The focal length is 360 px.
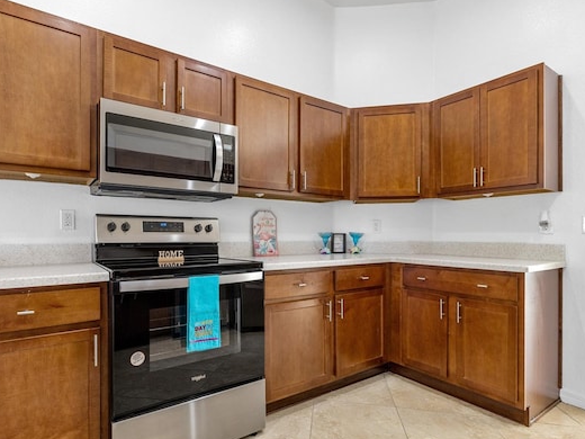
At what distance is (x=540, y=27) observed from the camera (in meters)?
2.78

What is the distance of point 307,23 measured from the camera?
335cm

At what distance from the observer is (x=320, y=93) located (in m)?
3.42

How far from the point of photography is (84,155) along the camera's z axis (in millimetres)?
1871

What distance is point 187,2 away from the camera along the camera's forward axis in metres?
2.59

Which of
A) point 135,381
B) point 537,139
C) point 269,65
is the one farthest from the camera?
point 269,65

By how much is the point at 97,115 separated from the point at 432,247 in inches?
113

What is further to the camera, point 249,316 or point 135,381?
point 249,316

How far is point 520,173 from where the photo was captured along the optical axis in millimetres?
2539

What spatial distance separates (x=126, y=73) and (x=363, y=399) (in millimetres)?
2566

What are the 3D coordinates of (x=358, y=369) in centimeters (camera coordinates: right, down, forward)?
(48, 112, 274)

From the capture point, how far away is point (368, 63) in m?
3.51

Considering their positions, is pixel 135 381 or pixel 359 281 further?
pixel 359 281

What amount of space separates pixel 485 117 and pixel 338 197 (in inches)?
47.2

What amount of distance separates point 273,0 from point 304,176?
157 centimetres

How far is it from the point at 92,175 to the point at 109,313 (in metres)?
0.77

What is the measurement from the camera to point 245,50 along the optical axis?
2.94m

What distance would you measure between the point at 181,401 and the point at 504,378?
1.91 m

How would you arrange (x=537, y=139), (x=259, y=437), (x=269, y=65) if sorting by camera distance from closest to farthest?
(x=259, y=437), (x=537, y=139), (x=269, y=65)

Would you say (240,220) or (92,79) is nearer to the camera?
(92,79)

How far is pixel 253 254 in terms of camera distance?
9.49 ft

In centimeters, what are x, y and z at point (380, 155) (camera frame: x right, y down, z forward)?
(75, -54, 319)

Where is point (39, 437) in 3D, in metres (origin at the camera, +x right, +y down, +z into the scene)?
(-1.07, 0.93, 1.46)
